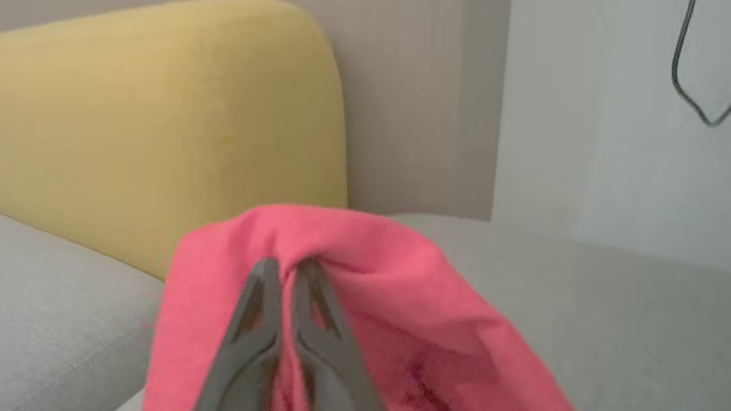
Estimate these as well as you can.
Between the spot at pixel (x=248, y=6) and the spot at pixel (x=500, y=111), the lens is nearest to the spot at pixel (x=248, y=6).
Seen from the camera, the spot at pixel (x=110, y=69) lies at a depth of 56.0 cm.
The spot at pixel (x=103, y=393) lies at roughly 44.5 cm from the camera.
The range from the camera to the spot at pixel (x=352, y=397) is 6.6 cm.
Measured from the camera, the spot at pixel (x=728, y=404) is 35.9 cm away.
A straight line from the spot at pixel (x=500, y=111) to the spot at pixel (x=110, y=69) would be 68.4 cm long.
